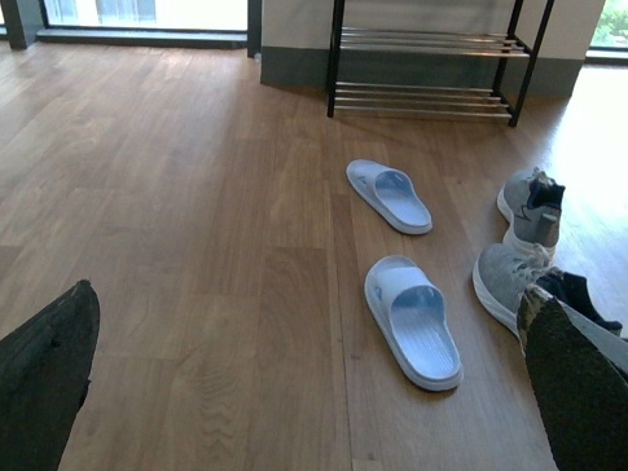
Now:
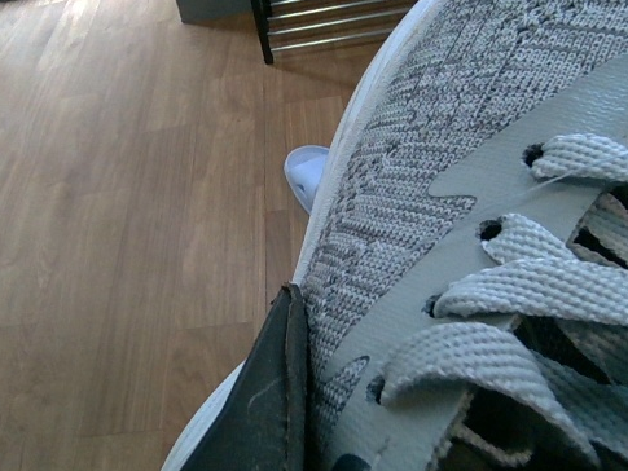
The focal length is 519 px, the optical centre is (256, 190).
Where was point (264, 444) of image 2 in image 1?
on the gripper
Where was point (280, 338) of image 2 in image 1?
on the gripper
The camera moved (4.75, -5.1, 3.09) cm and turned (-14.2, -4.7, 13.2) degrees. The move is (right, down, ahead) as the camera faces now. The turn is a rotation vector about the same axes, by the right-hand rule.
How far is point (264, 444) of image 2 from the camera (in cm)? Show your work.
Same point in image 1: it moves with the camera, so can't triangulate
Estimated depth ≈ 6.1 cm
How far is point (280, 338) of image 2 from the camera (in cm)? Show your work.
Same point in image 1: it moves with the camera, so can't triangulate
Estimated depth ≈ 8.0 cm
